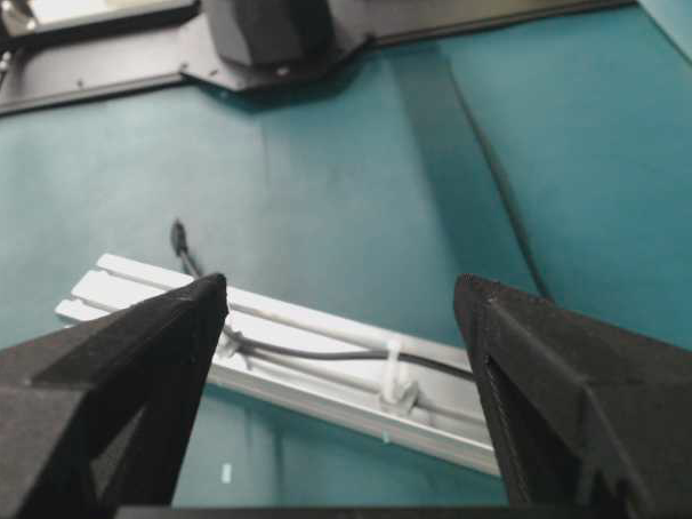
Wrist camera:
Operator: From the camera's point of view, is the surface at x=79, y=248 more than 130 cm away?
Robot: No.
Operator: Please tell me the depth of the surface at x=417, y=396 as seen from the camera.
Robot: Approximately 43.3 cm.
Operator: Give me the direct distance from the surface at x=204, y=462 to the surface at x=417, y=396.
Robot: Approximately 13.5 cm.
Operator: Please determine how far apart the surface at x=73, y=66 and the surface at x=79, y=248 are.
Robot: Approximately 31.7 cm.
